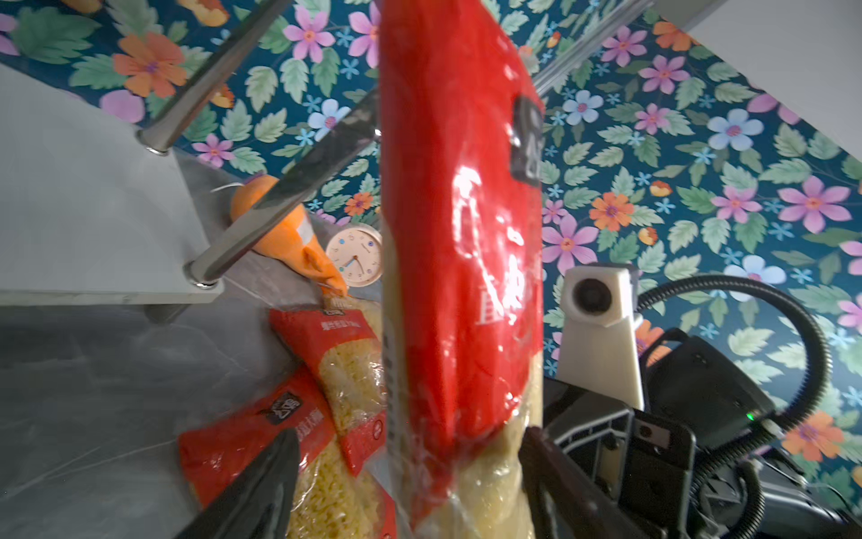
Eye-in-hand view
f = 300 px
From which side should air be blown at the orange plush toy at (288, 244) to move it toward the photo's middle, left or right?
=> Left.
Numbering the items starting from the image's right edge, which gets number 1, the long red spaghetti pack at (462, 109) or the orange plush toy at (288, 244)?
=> The long red spaghetti pack.
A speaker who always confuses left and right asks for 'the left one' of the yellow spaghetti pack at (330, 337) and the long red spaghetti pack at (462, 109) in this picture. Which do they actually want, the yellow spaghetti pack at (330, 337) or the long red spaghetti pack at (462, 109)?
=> The long red spaghetti pack.
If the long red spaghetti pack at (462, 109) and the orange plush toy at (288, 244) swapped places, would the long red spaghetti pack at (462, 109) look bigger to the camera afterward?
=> No.
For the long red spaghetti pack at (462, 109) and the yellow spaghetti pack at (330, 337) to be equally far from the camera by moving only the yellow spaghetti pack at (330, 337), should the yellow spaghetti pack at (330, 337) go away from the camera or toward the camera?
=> Toward the camera.
